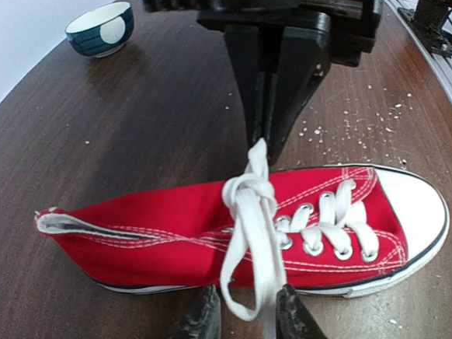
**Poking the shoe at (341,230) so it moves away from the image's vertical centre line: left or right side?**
left

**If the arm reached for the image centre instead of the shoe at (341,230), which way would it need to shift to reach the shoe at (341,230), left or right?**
right

